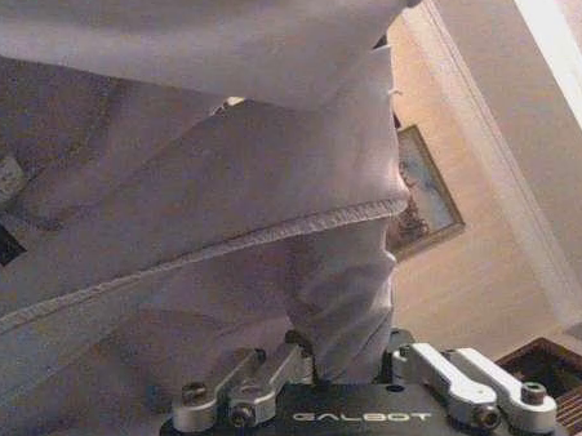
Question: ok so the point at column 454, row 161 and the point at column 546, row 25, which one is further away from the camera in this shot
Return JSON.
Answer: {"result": "point at column 454, row 161"}

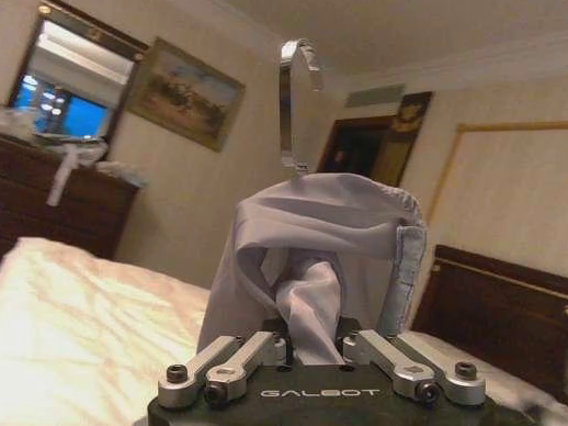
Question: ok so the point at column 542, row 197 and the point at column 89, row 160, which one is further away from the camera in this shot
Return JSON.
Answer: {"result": "point at column 89, row 160"}

